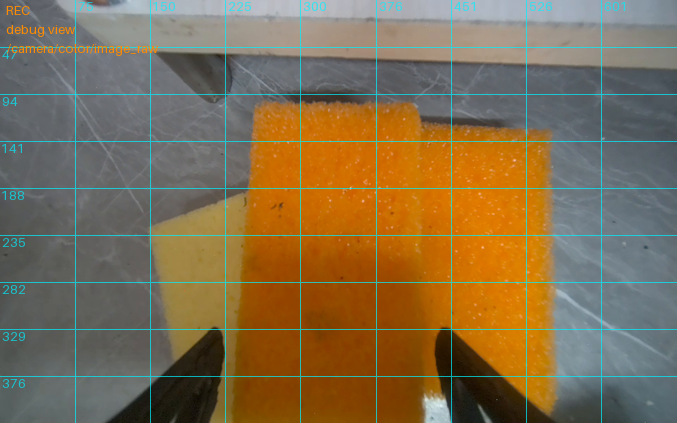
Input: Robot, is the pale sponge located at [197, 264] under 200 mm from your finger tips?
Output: Yes
